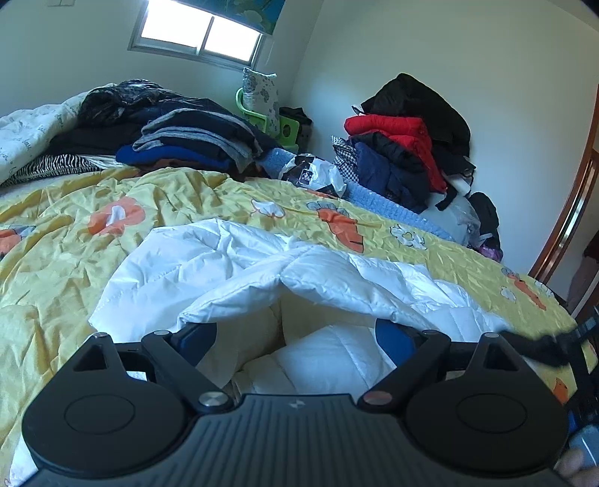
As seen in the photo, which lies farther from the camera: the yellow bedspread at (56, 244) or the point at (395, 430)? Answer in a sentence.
Comparing how far the yellow bedspread at (56, 244) and the point at (395, 430) are from the camera, the farther is the yellow bedspread at (56, 244).
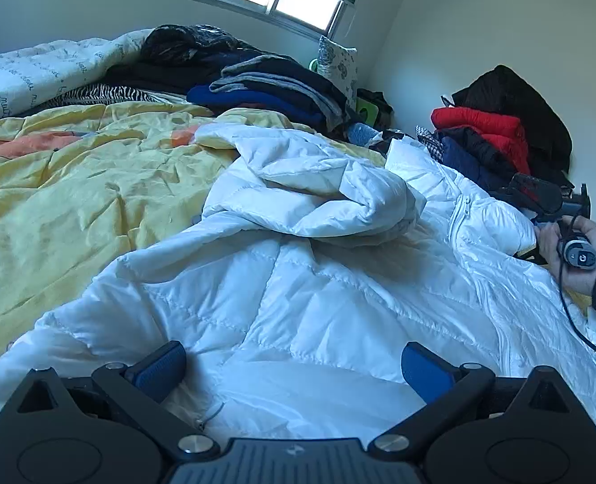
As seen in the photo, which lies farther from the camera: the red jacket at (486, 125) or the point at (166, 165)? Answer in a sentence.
Comparing how far the red jacket at (486, 125) and the point at (166, 165) are from the camera, the farther is the red jacket at (486, 125).
